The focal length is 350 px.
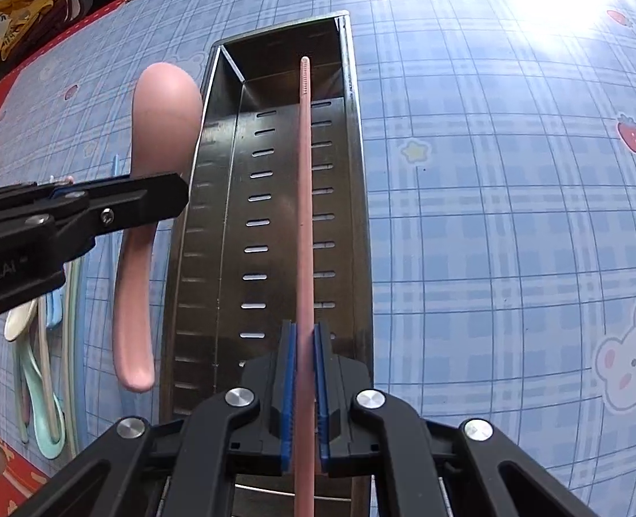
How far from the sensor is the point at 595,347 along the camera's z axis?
0.451 ft

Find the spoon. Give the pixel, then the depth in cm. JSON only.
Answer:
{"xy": [159, 127], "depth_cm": 12.6}

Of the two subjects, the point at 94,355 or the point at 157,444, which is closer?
the point at 157,444

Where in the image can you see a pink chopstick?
(303, 179)

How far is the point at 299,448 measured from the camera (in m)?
0.104

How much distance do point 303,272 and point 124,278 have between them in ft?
0.235

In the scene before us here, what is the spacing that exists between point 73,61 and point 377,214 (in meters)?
0.497

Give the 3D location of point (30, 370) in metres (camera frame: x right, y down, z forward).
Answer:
(-0.230, 0.095, 0.203)

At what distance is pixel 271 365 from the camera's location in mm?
98

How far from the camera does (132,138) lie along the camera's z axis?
0.125m

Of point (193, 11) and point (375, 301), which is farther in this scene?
point (193, 11)

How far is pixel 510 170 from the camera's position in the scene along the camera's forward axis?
0.574 ft

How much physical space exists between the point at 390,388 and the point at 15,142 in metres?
0.549

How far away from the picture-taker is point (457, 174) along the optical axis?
0.598 feet

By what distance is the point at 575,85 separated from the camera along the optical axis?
17.6 cm

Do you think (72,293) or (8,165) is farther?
(8,165)

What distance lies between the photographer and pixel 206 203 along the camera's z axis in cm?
18.8

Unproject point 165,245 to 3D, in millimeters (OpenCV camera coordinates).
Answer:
(-100, -8, 217)

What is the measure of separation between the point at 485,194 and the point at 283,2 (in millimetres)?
256
